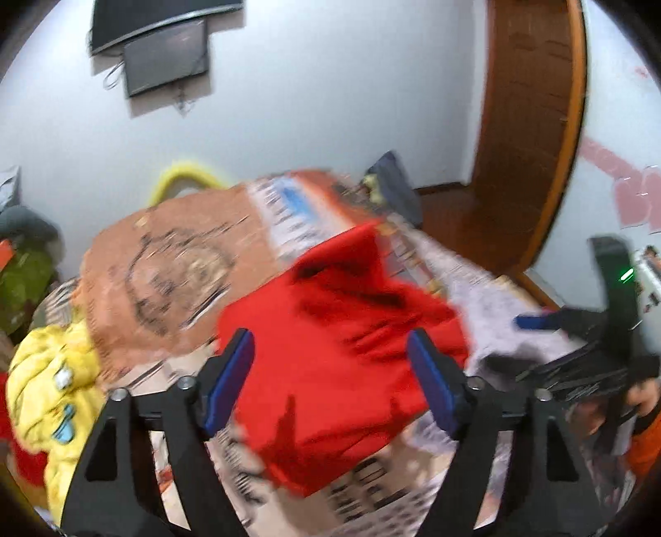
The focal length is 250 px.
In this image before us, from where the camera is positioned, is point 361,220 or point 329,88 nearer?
point 361,220

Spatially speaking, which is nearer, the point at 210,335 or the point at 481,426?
the point at 481,426

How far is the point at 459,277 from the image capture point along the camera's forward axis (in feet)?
1.419

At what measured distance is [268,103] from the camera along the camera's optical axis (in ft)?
3.290

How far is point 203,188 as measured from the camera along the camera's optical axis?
108.8 centimetres

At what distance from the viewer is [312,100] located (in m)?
1.085

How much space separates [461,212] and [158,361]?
6.249 ft

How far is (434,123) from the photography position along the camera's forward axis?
147.1 cm

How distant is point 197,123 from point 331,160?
30.02 inches

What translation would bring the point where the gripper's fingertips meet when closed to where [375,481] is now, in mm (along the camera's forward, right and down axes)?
(44, 42, 169)

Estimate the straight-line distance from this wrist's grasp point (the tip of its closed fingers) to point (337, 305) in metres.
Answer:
0.106

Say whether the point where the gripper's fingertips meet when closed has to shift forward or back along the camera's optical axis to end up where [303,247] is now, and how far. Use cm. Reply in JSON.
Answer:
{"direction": "forward", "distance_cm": 29.6}

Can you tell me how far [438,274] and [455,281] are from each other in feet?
0.126

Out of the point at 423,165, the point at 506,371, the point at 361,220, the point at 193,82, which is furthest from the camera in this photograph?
the point at 423,165

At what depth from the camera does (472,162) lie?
5.778ft

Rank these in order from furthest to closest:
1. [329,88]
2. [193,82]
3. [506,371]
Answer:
[329,88] > [193,82] > [506,371]

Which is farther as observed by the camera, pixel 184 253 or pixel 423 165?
pixel 423 165

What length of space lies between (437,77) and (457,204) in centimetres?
97.7

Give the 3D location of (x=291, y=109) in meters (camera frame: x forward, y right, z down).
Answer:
(1.071, -0.198, -0.779)

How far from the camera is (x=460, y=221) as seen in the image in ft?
5.122

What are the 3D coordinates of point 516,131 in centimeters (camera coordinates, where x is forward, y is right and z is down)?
(125.3, 131.0, -95.9)

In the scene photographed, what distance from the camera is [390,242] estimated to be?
517 millimetres

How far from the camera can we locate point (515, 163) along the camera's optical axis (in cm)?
136.6

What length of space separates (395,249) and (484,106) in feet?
6.044

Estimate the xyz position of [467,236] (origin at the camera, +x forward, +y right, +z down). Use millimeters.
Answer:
(1428, 850, -189)

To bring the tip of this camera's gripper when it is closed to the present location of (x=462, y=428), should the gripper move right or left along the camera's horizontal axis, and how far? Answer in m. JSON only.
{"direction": "right", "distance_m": 0.040}

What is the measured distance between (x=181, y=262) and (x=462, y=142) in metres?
2.104
